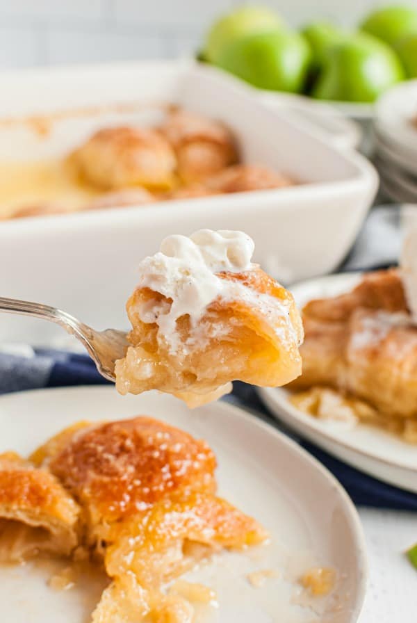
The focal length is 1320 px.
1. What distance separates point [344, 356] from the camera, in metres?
0.601 m
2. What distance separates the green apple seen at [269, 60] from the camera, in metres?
0.947 m
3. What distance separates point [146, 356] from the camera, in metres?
0.488 m
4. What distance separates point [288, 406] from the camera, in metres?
0.581 m
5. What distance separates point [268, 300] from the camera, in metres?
0.489 m
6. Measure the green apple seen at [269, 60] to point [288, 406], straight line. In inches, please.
16.8 in
